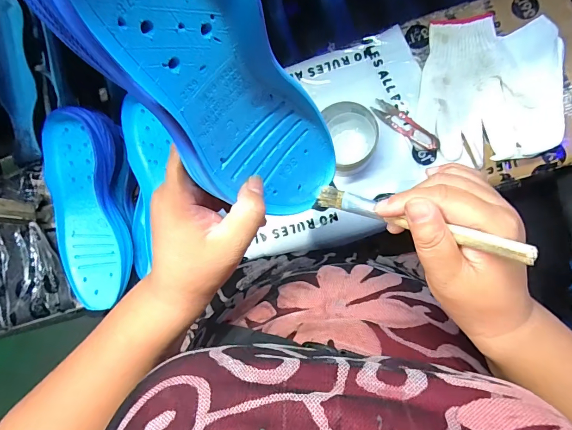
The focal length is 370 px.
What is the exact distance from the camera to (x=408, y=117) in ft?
1.603

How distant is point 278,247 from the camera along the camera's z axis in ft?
1.661

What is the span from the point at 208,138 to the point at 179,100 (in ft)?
0.110

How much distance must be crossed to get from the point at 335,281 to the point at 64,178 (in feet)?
1.200

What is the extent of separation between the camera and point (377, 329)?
29.3 centimetres

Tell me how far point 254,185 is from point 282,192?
0.124 ft

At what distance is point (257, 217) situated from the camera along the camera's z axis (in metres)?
0.247

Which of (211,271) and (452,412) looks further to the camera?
(211,271)

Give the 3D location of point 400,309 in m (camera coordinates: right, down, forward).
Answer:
(0.098, 0.081, 0.314)

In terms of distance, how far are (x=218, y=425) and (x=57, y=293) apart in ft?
1.539

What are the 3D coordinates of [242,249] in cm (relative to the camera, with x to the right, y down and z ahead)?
(-3.0, 2.4, 25.4)

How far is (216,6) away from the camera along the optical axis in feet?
0.574

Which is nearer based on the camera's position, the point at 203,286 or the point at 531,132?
the point at 203,286

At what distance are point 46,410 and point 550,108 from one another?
60.9 centimetres

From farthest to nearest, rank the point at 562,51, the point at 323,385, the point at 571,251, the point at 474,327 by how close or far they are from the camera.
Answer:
the point at 571,251, the point at 562,51, the point at 474,327, the point at 323,385

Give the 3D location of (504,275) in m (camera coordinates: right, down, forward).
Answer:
(0.134, 0.037, 0.225)

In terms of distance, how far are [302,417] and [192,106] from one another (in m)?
0.171

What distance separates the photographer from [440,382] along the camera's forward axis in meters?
0.212

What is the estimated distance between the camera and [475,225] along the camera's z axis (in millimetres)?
220

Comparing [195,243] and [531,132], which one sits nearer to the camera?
[195,243]

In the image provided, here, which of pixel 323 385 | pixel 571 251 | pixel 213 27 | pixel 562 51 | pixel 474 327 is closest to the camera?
pixel 213 27

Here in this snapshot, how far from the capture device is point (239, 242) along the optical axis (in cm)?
25.0

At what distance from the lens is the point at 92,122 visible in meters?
0.441
